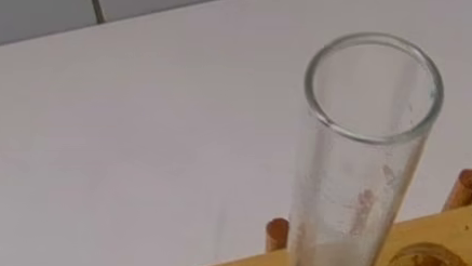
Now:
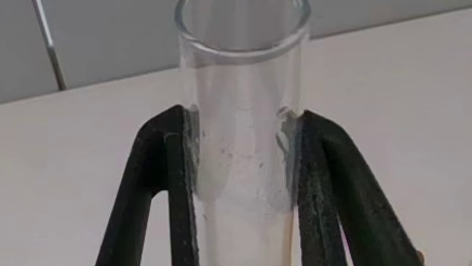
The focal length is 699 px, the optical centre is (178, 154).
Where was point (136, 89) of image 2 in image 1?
[183, 19]
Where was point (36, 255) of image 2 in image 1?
[79, 187]
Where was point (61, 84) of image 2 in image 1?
[99, 16]
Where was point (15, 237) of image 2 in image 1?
[58, 169]
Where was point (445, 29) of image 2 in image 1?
out of view
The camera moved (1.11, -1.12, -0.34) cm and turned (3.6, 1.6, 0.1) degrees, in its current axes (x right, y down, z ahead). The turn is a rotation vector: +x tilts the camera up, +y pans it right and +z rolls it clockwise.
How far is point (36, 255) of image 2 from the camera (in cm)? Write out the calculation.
Same point in image 1: (79, 187)
Lens distortion: small
Corrected for the turn = (79, 187) rotated by (-3.6, -1.6, -0.1) degrees = (59, 232)
Disparity in x = 59 - 36 = 23 px
Pixels from centre = 59 - 178 = -119 px
Depth = (focal length × move right - pixels from centre × move ahead) / disparity = (699 × 1.11 - (-119) × (-0.34)) / 23 = (775.89 - 40.46) / 23 = 735.43 / 23 = 32.0 cm
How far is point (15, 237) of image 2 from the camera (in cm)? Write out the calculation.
Same point in image 1: (58, 169)
Lens distortion: small
Corrected for the turn = (58, 169) rotated by (-3.6, -1.6, -0.1) degrees = (37, 213)
Disparity in y = 213 - 237 = -24 px
Pixels from centre = 213 - 154 = 59 px
Depth = (focal length × move down - pixels from centre × move ahead) / disparity = (699 × (-1.12) - 59 × (-0.34)) / (-24) = (-782.88 - (-20.06)) / (-24) = -762.82 / (-24) = 31.8 cm
